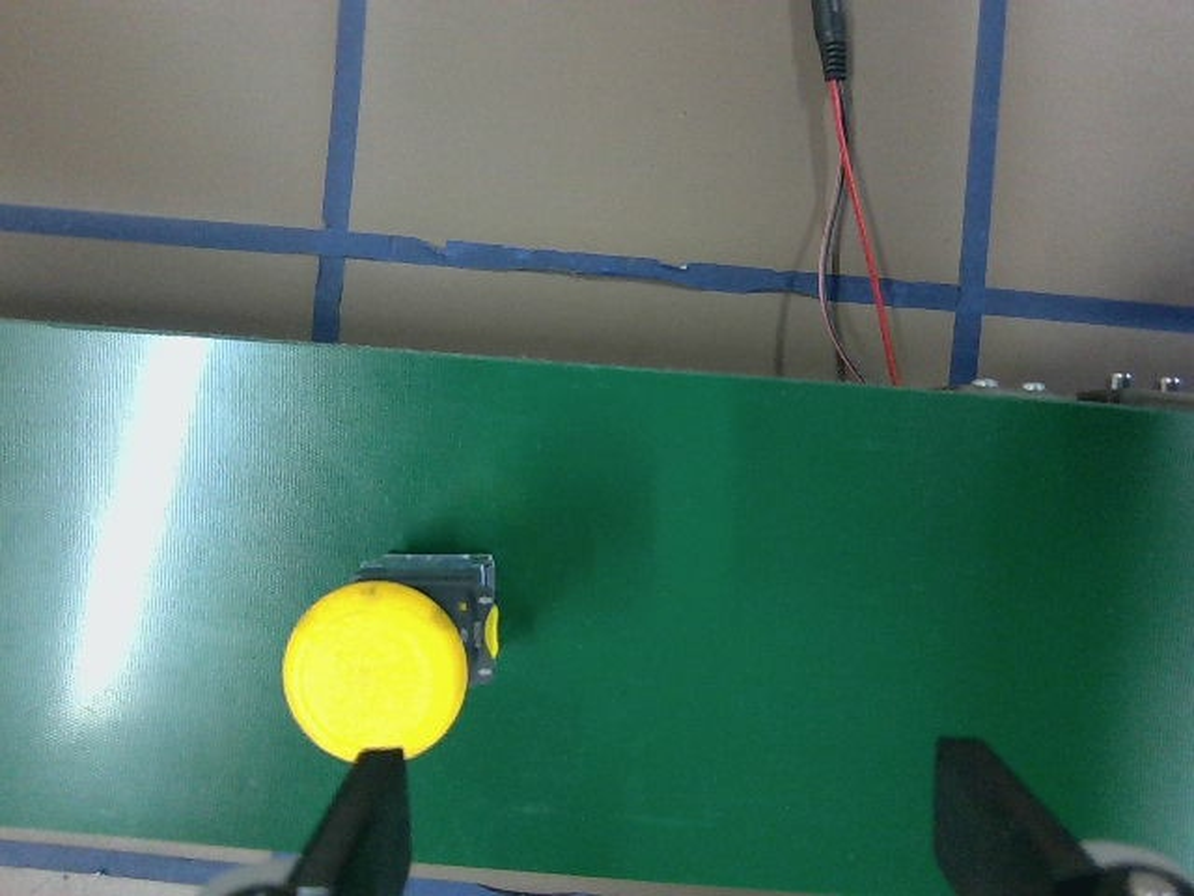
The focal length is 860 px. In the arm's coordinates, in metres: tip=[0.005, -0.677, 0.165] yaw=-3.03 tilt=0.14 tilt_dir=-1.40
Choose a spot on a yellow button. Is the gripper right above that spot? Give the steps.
Yellow button: pixel (375, 667)
Spot straight below the gripper: (647, 664)
Gap right in the picture ≈ -0.061 m
Gap up in the picture ≈ 0.014 m
Picture right, in the arm's axes = (cos(yaw), sin(yaw)) = (cos(-3.03), sin(-3.03)) = (-0.994, -0.111)
Picture up, in the arm's axes = (-sin(yaw), cos(yaw)) = (0.111, -0.994)
Move = gap right × picture right + gap up × picture up = -0.061 × (-0.994, -0.111) + 0.014 × (0.111, -0.994) = (0.062, -0.007) m
Goal = tip + move = (0.005, -0.677) + (0.062, -0.007) = (0.067, -0.684) m
Distance to move = √(0.062² + (-0.007)²) = 0.062 m
Lined up (within 0.02 m)? 0.062 ≥ 0.02, so no
